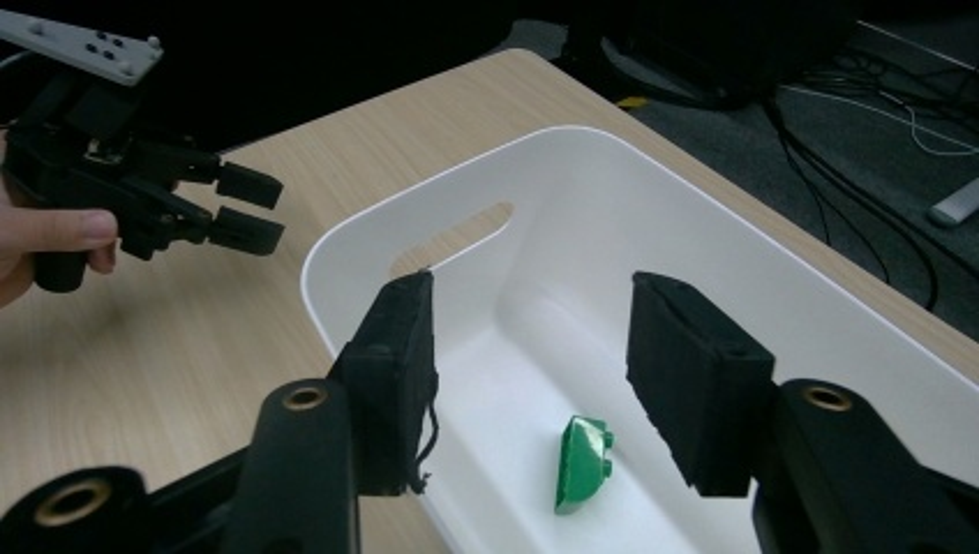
Q1. Depth to the bin, please. I need it in m.
A1. It's roughly 0.227 m from the lens.

Q2. What is the real-world size of the green brick at its longest in m?
A2. It measures roughly 0.045 m.

Q3. Determine the physical width of the green brick. I need it in m.
A3. I'd put it at 0.028 m.

